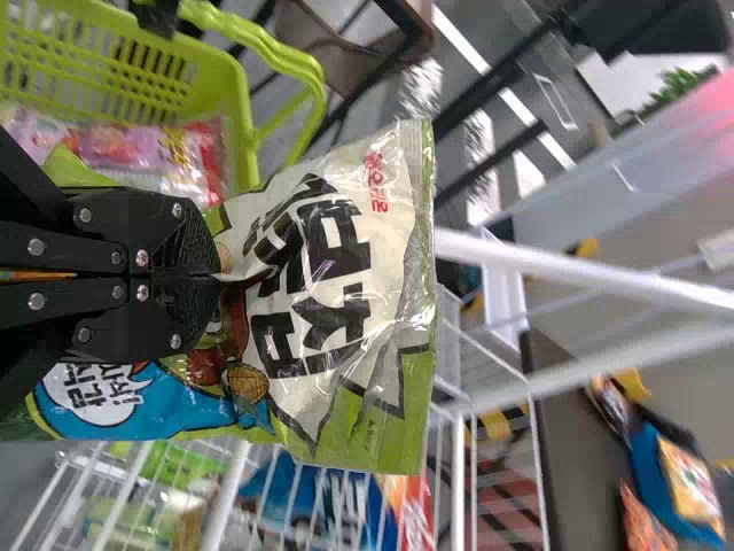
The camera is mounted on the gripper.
Q1. How far does the camera sit from point [695, 114]? Give it in metres.
A1. ~1.77 meters

Q2. What is the distance between the camera and point [609, 475]? Give it in metres.
A2. ~1.10 meters

Q3. How much is the distance from point [695, 114] to point [547, 324]? Give it in metres.
A3. ~1.02 meters

Q4. Point [95, 258] from point [609, 475], distance? Give it in metres.
A4. ~1.29 meters

Q5. How much distance separates the camera from point [95, 258]? Give it in metres.
A5. ~0.12 meters

Q6. Give me the depth of point [490, 139]. Give it in metres.
A6. ~4.03 meters

